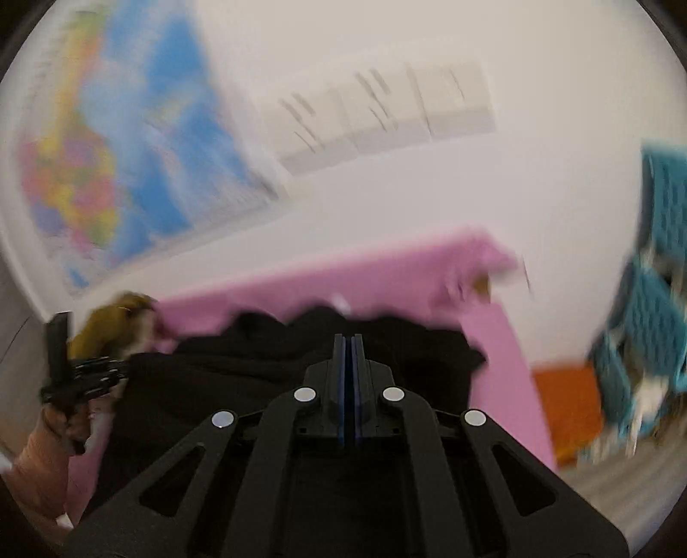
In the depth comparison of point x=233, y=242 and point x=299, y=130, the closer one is point x=299, y=130.
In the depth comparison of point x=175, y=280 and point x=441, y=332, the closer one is point x=441, y=332.
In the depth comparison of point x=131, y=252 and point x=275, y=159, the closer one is point x=275, y=159.
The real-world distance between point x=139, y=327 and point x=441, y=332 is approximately 52.7 cm.
